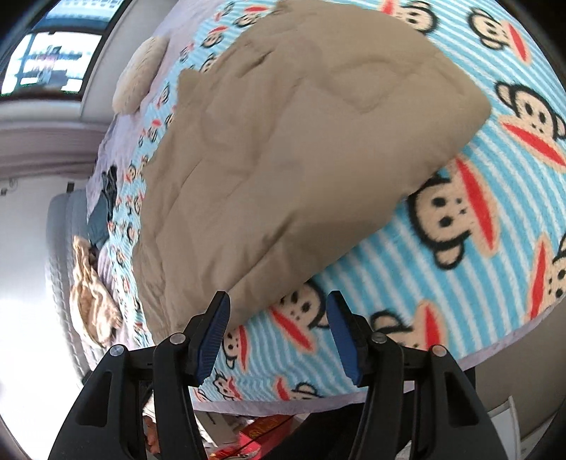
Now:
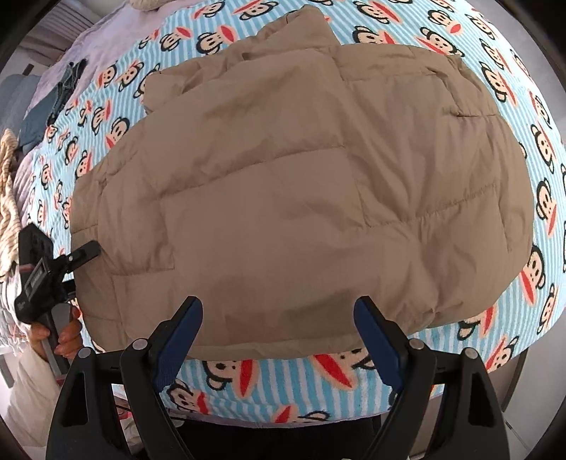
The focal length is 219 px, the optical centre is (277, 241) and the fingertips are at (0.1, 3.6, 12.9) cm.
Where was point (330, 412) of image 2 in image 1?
[314, 383]
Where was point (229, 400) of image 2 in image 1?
[242, 378]
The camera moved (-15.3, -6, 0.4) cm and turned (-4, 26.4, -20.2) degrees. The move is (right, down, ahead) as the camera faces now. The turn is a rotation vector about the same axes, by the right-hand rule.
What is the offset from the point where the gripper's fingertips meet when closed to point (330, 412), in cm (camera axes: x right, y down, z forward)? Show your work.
Match in image 1: (314, 383)
Lens distortion: too large to triangulate
Depth: about 17.6 cm
Right of the camera: about 5.7 cm
Down from the camera: about 18.2 cm
Offset = (right, down, depth) - fingertips = (5.7, 18.2, 17.6) - (0.1, 3.6, 12.9) = (5.6, 14.6, 4.7) cm
Between the fingers? no
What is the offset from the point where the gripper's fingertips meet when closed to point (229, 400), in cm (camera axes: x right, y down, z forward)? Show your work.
Match in image 1: (242, 378)
Lens distortion: large, but it has little effect on this depth
With the camera's turn undone = (242, 378) rotated by (4, -26.4, 20.2) degrees = (69, 346)
Parallax in x = 69 - 229 = -160 px
Pixels from centre = 69 - 277 = -208 px
Depth = (focal length * move right - pixels from centre * move ahead) / parallax = (219 * (-15.3) - (-208) * 0.4) / (-160) = (-3350.7 - (-83.2)) / (-160) = -3267.5 / (-160) = 20.4 cm
Right of the camera: about -5.7 cm
Down from the camera: about 18.7 cm
Offset = (right, down, depth) - fingertips = (-5.7, 18.7, 20.4) - (0.1, 3.6, 12.9) = (-5.8, 15.1, 7.5) cm
Between the fingers? no
